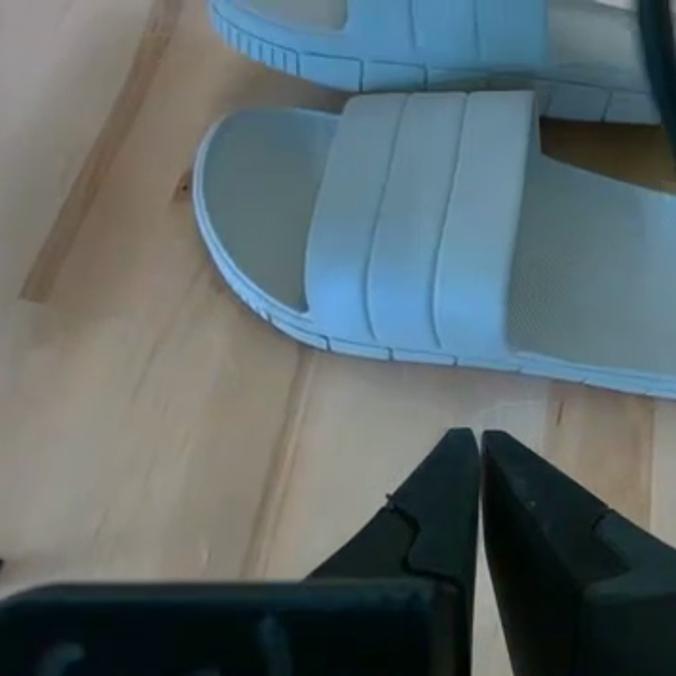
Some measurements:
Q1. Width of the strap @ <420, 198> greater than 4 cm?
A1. Yes.

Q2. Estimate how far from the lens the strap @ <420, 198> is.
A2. Approx. 21.2 cm.

